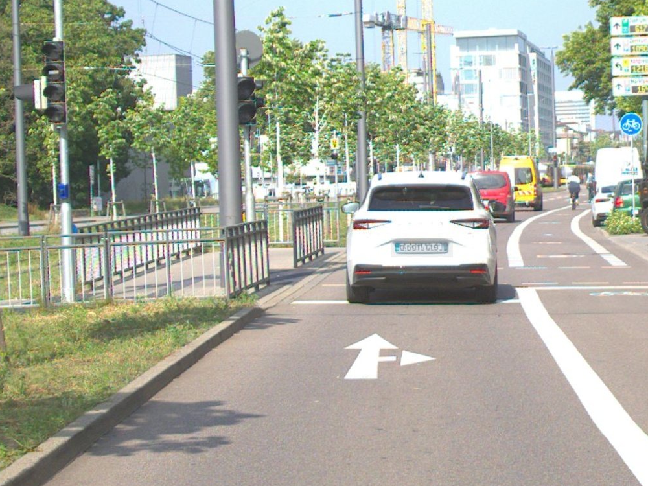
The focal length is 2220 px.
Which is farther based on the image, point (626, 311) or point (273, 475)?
point (626, 311)

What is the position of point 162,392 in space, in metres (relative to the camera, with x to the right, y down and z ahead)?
(-1.11, 1.02, 15.37)

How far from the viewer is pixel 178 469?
1170 cm

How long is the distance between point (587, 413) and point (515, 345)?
18.9 feet

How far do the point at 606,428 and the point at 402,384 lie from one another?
3.14m

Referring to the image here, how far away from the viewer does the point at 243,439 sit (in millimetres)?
13075

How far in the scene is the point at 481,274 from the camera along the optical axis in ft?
84.4

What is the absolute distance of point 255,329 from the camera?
2225cm

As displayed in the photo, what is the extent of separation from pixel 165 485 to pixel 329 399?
4408mm

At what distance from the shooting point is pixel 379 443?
12748 millimetres

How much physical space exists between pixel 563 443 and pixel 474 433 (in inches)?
34.5

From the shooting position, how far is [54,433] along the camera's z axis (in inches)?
487

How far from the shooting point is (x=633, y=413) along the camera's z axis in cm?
1429

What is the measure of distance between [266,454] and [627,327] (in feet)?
34.2

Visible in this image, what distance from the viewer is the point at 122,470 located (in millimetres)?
11684

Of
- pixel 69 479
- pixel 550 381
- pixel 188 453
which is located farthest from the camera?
pixel 550 381

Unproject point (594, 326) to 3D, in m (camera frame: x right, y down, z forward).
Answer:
(2.74, 0.84, 22.44)

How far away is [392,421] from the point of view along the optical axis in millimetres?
13882

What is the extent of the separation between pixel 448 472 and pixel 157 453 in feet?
5.56

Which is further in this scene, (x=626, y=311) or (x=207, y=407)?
(x=626, y=311)

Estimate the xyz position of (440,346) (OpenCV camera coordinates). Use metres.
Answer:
(1.04, 0.91, 19.74)

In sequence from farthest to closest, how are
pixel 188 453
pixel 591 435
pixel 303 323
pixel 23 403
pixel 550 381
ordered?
pixel 303 323
pixel 550 381
pixel 23 403
pixel 591 435
pixel 188 453

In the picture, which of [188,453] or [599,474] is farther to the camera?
[188,453]
